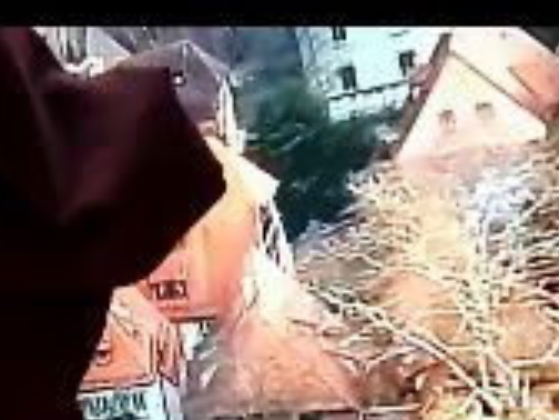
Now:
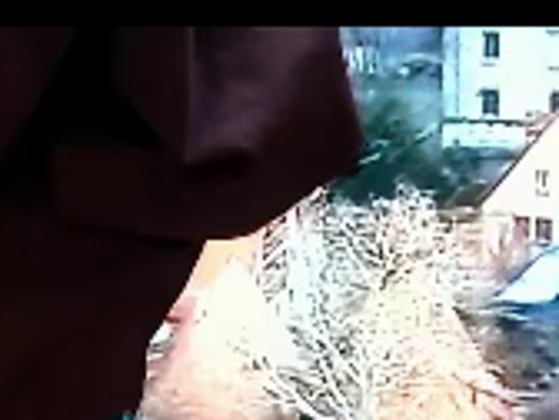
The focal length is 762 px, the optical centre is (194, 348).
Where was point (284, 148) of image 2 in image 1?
[144, 195]
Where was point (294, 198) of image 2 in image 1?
[174, 236]
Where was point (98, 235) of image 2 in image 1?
[16, 306]
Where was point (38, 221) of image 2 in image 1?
out of view
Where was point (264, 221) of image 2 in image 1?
[155, 262]
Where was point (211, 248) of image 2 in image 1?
[119, 296]
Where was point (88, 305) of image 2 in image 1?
[21, 369]
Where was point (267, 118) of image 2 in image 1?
[120, 173]
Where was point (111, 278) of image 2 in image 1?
[36, 341]
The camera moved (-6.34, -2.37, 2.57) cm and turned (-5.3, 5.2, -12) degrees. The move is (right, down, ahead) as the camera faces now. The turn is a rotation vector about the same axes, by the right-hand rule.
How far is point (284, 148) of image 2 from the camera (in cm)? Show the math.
In image 1: (144, 195)
Lens distortion: small
Without the rotation = (144, 195) rotated by (5.3, -5.2, 12) degrees = (114, 104)
Parallax in x = 114 - 284 = -170 px
Pixels from centre = 114 - 194 = -80 px
Depth = (focal length * move right - pixels from centre * move ahead) / parallax = (762 * (-6.34) - (-80) * 2.57) / (-170) = (-4831.08 - (-205.6)) / (-170) = -4625.48 / (-170) = 27.2 cm
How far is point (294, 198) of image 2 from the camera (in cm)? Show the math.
In image 1: (174, 236)
Lens distortion: small
Without the rotation = (174, 236) rotated by (5.3, -5.2, 12) degrees = (136, 153)
Parallax in x = 136 - 294 = -158 px
Pixels from centre = 136 - 194 = -58 px
Depth = (focal length * move right - pixels from centre * move ahead) / parallax = (762 * (-6.34) - (-58) * 2.57) / (-158) = (-4831.08 - (-149.06)) / (-158) = -4682.02 / (-158) = 29.6 cm
